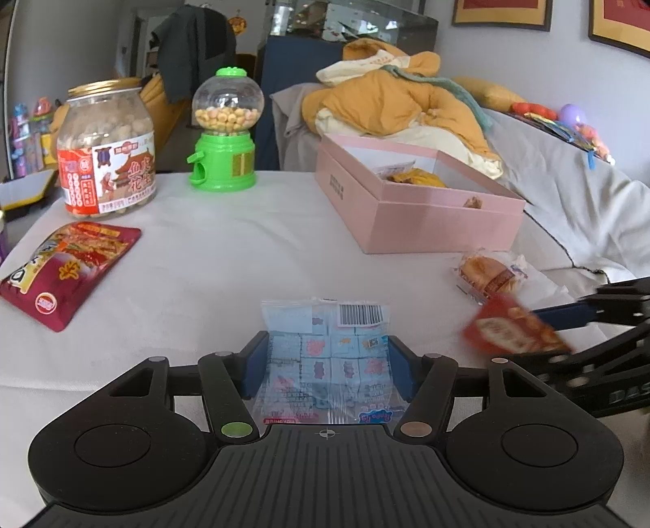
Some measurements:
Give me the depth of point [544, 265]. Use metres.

0.550 metres

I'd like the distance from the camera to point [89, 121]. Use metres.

0.203 metres

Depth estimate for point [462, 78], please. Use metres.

1.068 metres

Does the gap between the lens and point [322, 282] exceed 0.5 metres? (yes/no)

No

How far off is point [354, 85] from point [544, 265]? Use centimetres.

84.8 centimetres

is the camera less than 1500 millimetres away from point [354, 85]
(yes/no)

Yes

